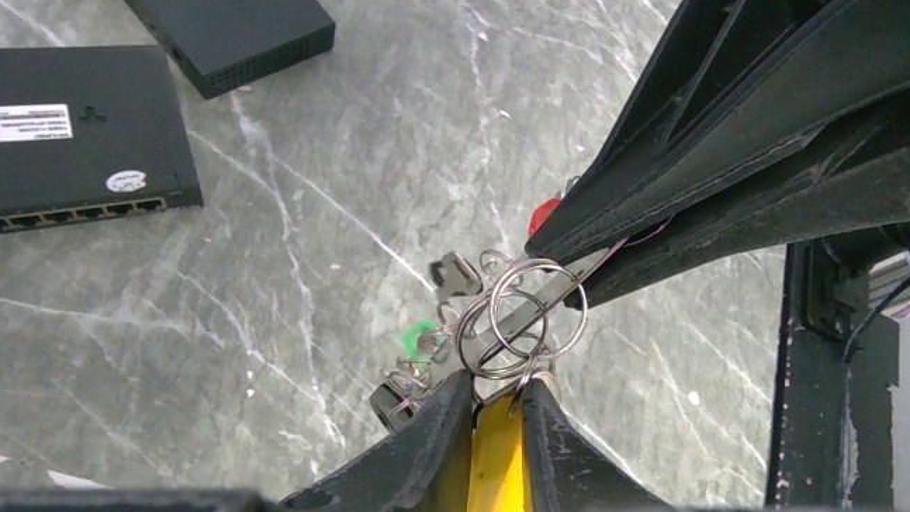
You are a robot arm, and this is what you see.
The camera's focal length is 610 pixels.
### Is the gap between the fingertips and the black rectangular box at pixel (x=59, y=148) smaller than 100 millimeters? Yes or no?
No.

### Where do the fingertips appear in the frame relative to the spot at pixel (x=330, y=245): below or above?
Below.

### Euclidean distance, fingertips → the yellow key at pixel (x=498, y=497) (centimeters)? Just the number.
3

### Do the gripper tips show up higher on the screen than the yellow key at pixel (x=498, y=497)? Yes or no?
Yes.

